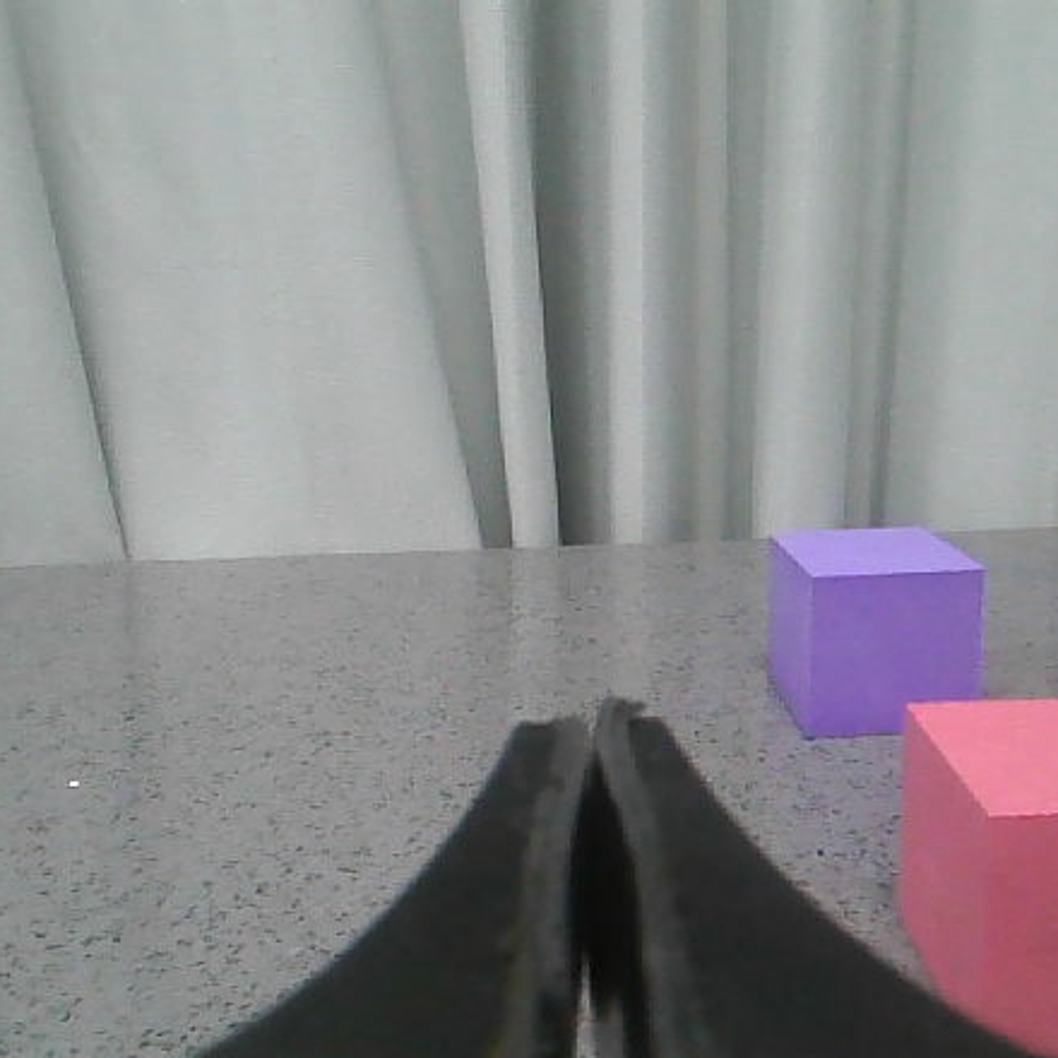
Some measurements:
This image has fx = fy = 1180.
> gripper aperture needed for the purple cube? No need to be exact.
Approx. 8 cm.
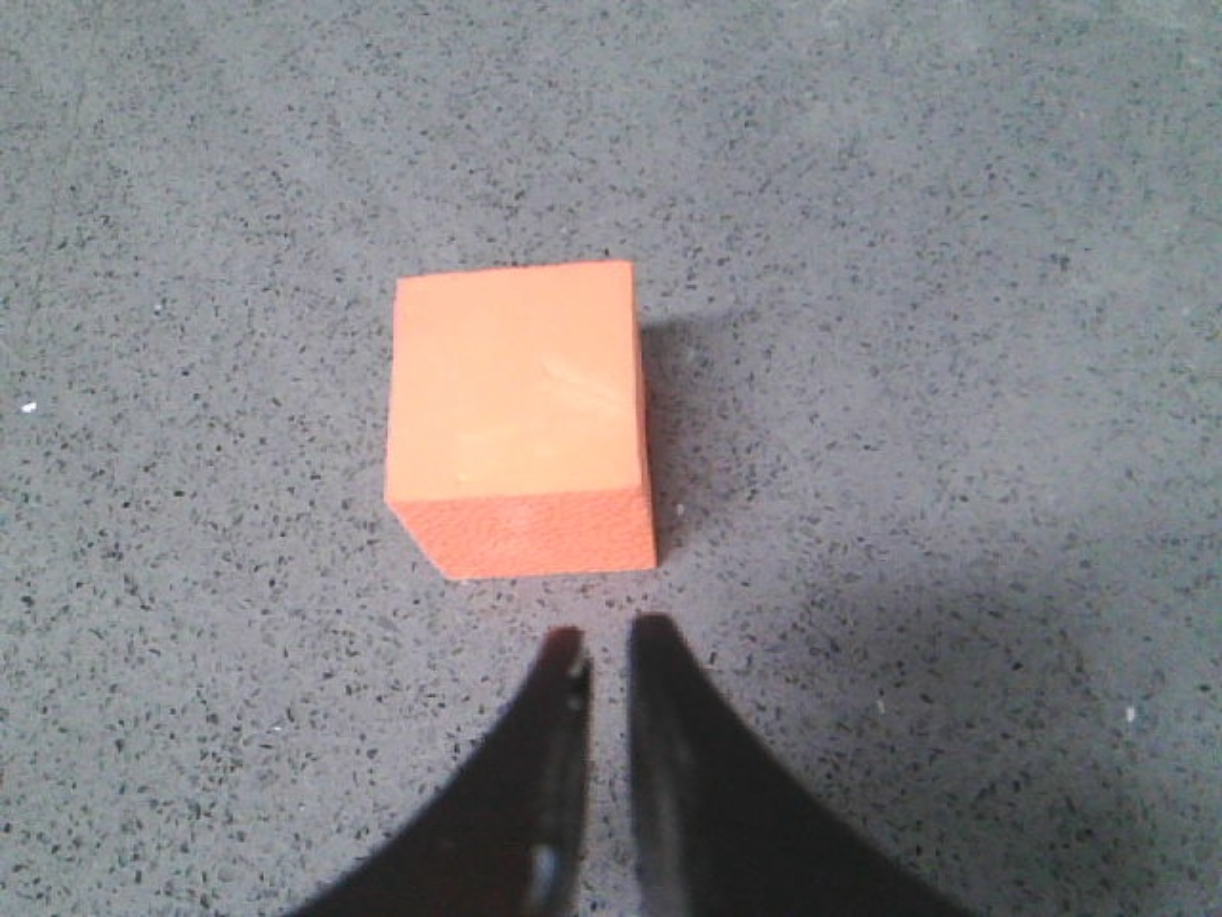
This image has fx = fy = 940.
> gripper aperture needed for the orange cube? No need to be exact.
Approx. 6 cm.
